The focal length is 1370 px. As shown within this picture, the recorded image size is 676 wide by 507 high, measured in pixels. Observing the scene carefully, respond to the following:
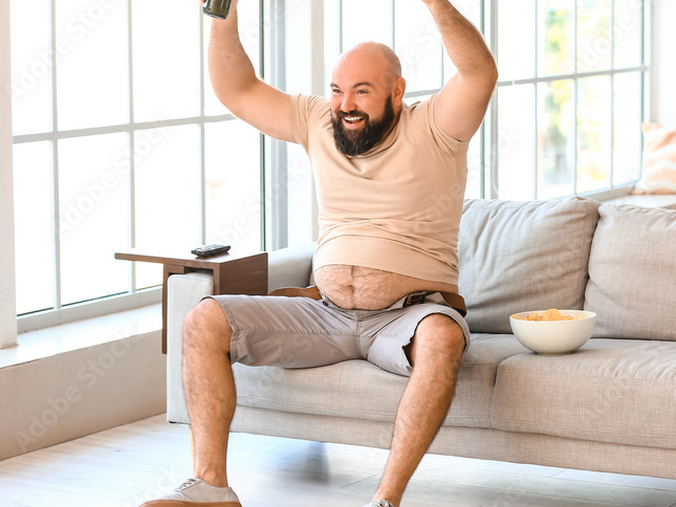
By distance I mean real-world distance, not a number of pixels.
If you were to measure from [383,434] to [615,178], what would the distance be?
13.5ft

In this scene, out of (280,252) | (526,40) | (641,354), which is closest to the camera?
(641,354)

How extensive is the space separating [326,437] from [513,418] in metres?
0.52

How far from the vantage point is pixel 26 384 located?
3978 millimetres

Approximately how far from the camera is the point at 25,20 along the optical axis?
4.20 metres

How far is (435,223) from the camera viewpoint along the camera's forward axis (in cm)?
354

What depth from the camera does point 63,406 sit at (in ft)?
13.5

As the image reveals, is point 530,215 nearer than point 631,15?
Yes

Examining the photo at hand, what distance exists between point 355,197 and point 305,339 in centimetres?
40

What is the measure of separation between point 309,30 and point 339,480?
1.92 m

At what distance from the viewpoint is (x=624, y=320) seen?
3.71m

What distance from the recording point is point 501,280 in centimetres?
386

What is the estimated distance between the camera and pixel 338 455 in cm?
400

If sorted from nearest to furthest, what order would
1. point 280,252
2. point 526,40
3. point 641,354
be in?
point 641,354 < point 280,252 < point 526,40

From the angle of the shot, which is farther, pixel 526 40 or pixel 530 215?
pixel 526 40

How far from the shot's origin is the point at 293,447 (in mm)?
4071

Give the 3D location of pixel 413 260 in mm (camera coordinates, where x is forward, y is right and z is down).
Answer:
(3505, 194, 17)

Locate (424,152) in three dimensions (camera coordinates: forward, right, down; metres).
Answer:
(3.51, 0.22, -0.26)

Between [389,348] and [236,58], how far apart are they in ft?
2.97

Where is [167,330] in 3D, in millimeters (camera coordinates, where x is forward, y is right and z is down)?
(3791, -473, 213)

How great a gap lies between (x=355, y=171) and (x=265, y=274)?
441mm

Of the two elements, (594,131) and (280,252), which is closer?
(280,252)

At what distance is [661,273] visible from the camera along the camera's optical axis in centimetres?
369
